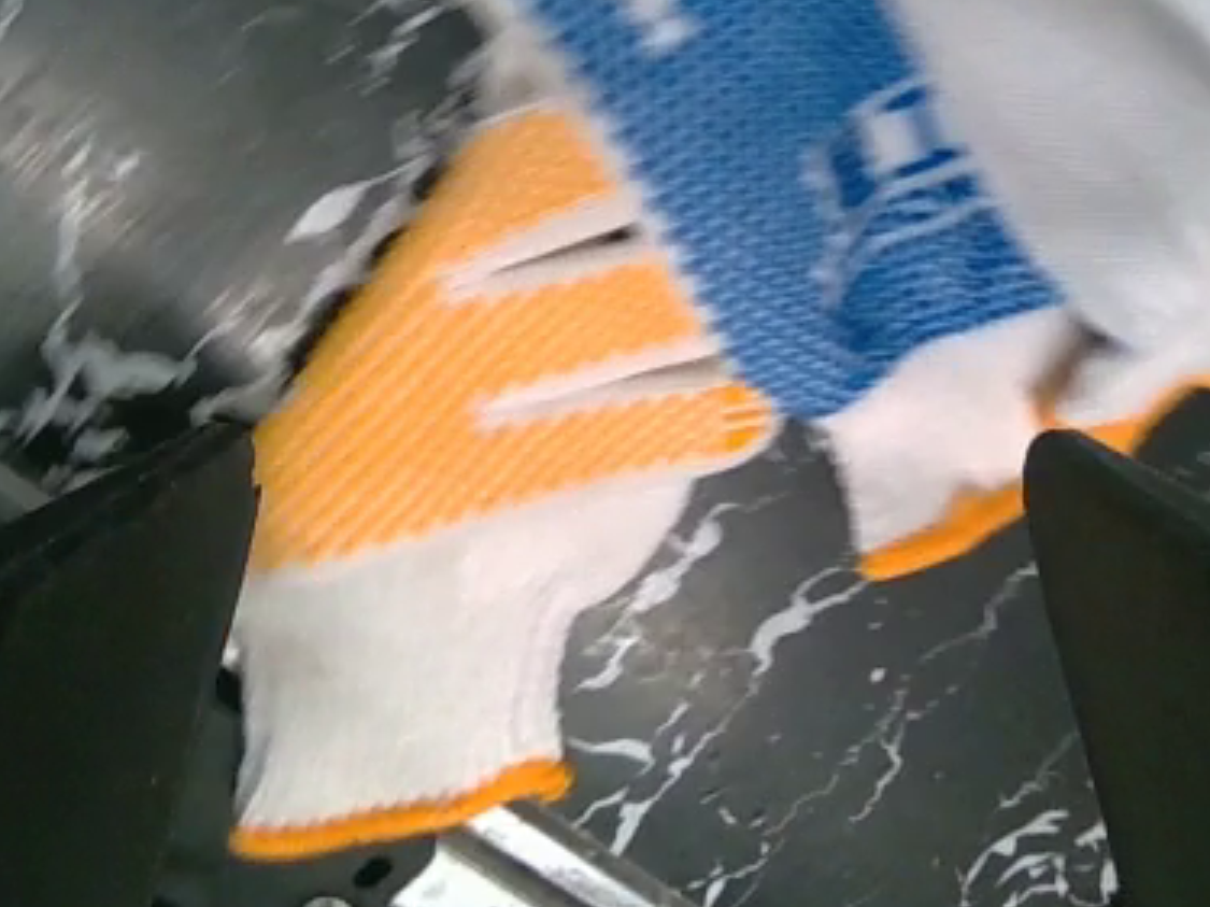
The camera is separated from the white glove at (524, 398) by 25.3 centimetres.
